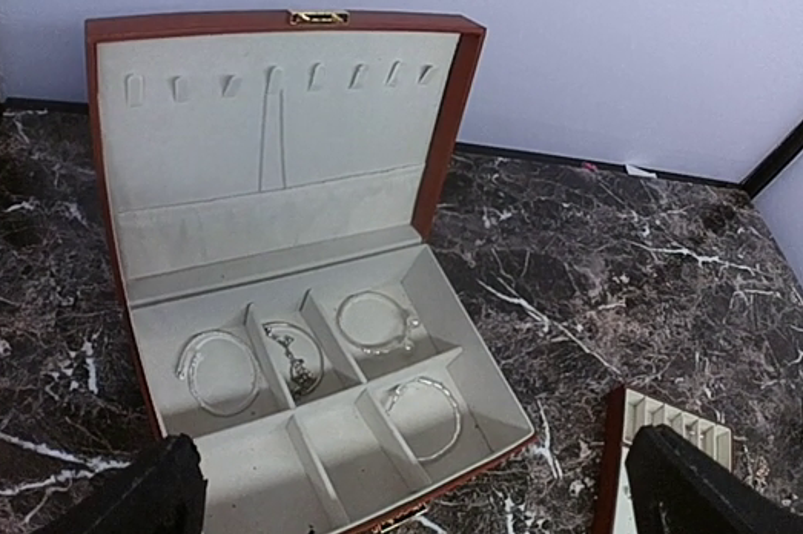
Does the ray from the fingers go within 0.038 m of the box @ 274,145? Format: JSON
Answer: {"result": false}
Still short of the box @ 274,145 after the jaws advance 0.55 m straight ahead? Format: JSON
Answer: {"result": false}
